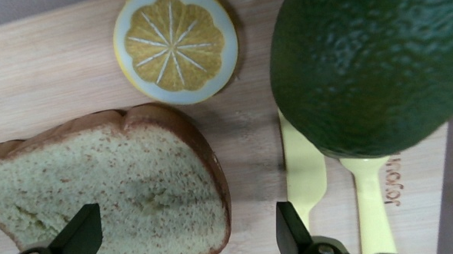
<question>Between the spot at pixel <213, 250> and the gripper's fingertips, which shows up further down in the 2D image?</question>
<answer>In the 2D image, the spot at pixel <213, 250> appears further down.</answer>
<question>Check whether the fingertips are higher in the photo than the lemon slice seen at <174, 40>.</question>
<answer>No.</answer>
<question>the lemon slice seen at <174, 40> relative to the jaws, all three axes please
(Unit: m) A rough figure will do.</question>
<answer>Move 0.01 meters left, 0.09 meters up and 0.01 meters back.</answer>
